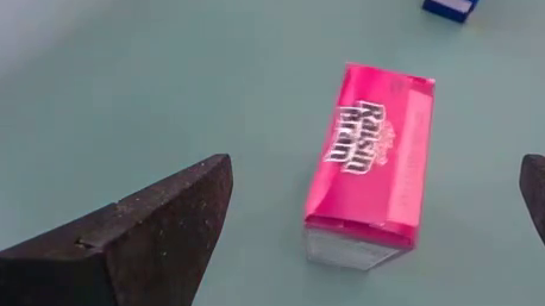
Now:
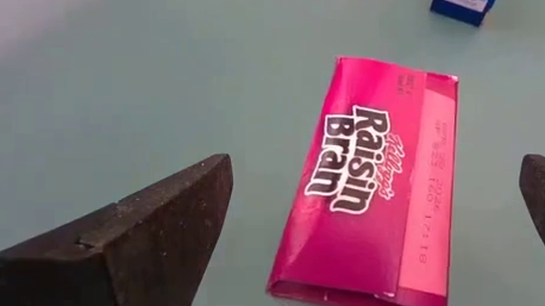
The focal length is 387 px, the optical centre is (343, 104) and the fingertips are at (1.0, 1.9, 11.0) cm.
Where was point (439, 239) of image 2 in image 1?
[415, 191]
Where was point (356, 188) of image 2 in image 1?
[361, 157]
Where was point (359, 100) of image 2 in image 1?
[364, 97]
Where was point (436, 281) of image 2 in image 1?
[411, 217]
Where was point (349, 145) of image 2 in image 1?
[356, 128]
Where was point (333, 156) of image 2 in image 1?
[346, 135]
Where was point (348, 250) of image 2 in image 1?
[355, 197]
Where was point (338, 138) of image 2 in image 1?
[349, 123]
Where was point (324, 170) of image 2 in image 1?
[339, 145]
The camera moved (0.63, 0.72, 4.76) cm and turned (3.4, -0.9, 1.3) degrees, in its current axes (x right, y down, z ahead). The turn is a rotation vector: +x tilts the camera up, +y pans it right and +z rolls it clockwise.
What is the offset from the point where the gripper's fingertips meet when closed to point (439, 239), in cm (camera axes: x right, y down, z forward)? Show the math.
Same point in image 1: (415, 191)
Lens distortion: small
With the camera's turn undone = (415, 191) rotated by (-3.4, 0.9, -1.3) degrees = (425, 214)
Shift in y = 214 - 239 = -25 px
Pixels from centre = 214 - 104 = 110 px
Depth = (focal length * move down - pixels from centre * move ahead) / shift = (387 * 0.72 - 110 * 4.76) / (-25) = (278.64 - 523.6) / (-25) = -244.96 / (-25) = 9.8 cm
Right of the camera = (x - centre x) * depth / focal length = (439 - 343) * 9.8 / 387 = 2.4 cm
Down from the camera = (y - centre y) * depth / focal length = (239 - 104) * 9.8 / 387 = 3.4 cm
Offset = (right, down, depth) - fingertips = (2.4, 3.4, 9.8) - (1.0, 1.9, 11.0) = (1.4, 1.5, -1.2) cm
Between the fingers? maybe
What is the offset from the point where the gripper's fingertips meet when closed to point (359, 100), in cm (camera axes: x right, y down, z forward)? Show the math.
Same point in image 1: (364, 97)
Lens distortion: small
With the camera's turn undone = (364, 97) rotated by (-3.4, 0.9, -1.3) degrees = (370, 119)
Shift in y = 119 - 100 = 19 px
Pixels from centre = 119 - 104 = 15 px
Depth = (focal length * move down - pixels from centre * move ahead) / shift = (387 * 0.72 - 15 * 4.76) / 19 = (278.64 - 71.4) / 19 = 207.24 / 19 = 10.9 cm
Right of the camera = (x - centre x) * depth / focal length = (359 - 343) * 10.9 / 387 = 0.5 cm
Down from the camera = (y - centre y) * depth / focal length = (100 - 104) * 10.9 / 387 = -0.1 cm
Offset = (right, down, depth) - fingertips = (0.5, -0.1, 10.9) - (1.0, 1.9, 11.0) = (-0.5, -2.0, -0.1) cm
Between the fingers? no
